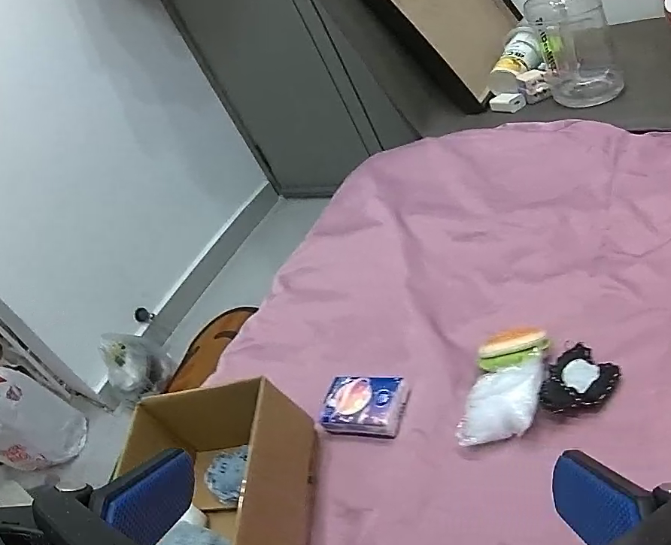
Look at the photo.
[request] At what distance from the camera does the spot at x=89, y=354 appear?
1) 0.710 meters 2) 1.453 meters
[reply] 2) 1.453 meters
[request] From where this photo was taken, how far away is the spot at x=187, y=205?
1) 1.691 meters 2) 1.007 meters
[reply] 1) 1.691 meters
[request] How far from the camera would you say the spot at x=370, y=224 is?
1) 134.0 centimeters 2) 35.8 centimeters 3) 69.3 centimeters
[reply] 3) 69.3 centimeters
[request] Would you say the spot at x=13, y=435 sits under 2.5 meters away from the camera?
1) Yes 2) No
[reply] 1) Yes
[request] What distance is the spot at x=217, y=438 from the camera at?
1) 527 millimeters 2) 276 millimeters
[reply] 1) 527 millimeters
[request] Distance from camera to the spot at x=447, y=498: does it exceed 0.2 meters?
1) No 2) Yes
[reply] 2) Yes
